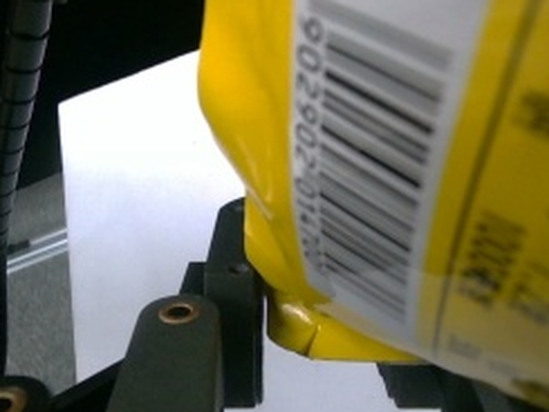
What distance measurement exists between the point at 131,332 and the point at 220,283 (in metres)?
0.159

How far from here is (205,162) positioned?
0.958 ft

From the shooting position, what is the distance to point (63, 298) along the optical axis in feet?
3.608

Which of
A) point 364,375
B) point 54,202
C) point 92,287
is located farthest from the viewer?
point 54,202

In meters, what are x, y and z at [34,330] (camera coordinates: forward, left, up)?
(1.059, 0.526, -0.273)

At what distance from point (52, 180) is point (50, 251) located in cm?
26.7

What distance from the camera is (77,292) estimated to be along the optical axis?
0.245 metres

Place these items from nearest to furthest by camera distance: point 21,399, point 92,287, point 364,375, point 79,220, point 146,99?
point 21,399 < point 364,375 < point 92,287 < point 79,220 < point 146,99

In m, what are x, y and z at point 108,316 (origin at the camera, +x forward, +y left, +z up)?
(0.231, 0.079, -0.053)

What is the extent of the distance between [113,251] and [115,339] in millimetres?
54

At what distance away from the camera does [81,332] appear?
0.228 m

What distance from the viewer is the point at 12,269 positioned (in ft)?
3.929

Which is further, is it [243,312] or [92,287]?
[92,287]

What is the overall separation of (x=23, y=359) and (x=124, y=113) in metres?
0.881

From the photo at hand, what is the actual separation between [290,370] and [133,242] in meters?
0.114

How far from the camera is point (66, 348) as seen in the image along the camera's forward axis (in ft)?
3.304

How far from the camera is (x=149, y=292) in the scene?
0.237 m

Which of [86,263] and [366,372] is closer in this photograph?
[366,372]

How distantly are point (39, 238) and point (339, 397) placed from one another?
4.064 feet

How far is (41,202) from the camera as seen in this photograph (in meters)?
1.339

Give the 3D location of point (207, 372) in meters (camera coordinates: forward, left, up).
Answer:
(0.060, 0.008, -0.021)

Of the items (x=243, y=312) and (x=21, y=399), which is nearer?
(x=21, y=399)

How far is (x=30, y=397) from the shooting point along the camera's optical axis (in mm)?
58
